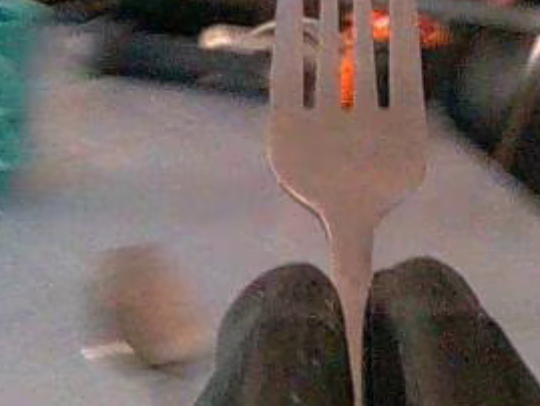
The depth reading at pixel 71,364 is 0.302 m.
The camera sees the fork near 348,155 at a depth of 0.116 m.
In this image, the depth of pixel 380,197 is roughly 0.112 m.
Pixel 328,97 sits 0.124 m from the camera.
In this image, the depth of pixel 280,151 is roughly 0.119 m.
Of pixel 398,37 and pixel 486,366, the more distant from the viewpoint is pixel 398,37.
